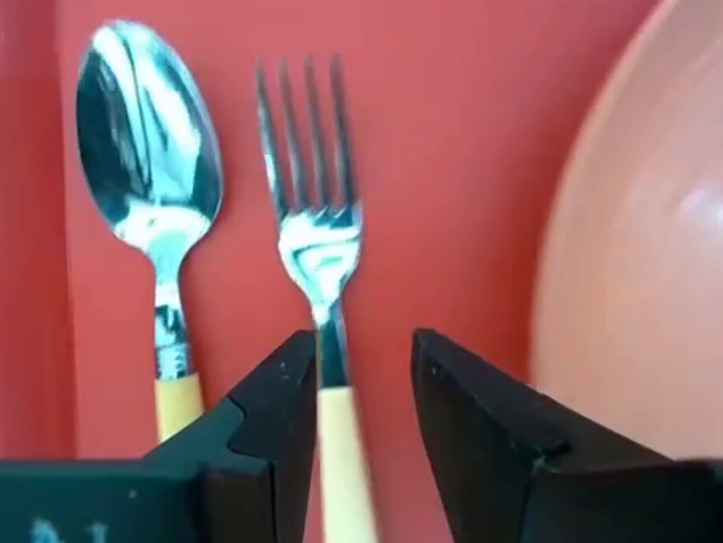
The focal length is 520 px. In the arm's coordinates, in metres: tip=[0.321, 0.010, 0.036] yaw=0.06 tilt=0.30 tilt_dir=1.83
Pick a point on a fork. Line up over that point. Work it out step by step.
Fork: pixel (320, 263)
Where the gripper would land: (354, 316)
Gap right in the picture ≈ -0.010 m
Gap up in the picture ≈ 0.017 m
Picture right, in the arm's axes = (cos(yaw), sin(yaw)) = (cos(0.06), sin(0.06)) = (0.998, 0.060)
Picture up, in the arm's axes = (-sin(yaw), cos(yaw)) = (-0.060, 0.998)
Move = gap right × picture right + gap up × picture up = -0.010 × (0.998, 0.060) + 0.017 × (-0.060, 0.998) = (-0.011, 0.016) m
Goal = tip + move = (0.321, 0.010) + (-0.011, 0.016) = (0.310, 0.026) m
Length of the move = √((-0.011)² + 0.016²) = 0.019 m
Lined up to begin with (within 0.02 m)? 0.019 < 0.02, so yes
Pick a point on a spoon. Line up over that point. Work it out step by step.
Spoon: pixel (152, 152)
Where the gripper would land: (354, 316)
Gap right in the picture ≈ -0.062 m
Gap up in the picture ≈ 0.052 m
Picture right, in the arm's axes = (cos(yaw), sin(yaw)) = (cos(0.06), sin(0.06)) = (0.998, 0.060)
Picture up, in the arm's axes = (-sin(yaw), cos(yaw)) = (-0.060, 0.998)
Move = gap right × picture right + gap up × picture up = -0.062 × (0.998, 0.060) + 0.052 × (-0.060, 0.998) = (-0.065, 0.048) m
Goal = tip + move = (0.321, 0.010) + (-0.065, 0.048) = (0.256, 0.058) m
Length of the move = √((-0.065)² + 0.048²) = 0.081 m
Lined up to begin with (within 0.02 m)? 0.081 ≥ 0.02, so no
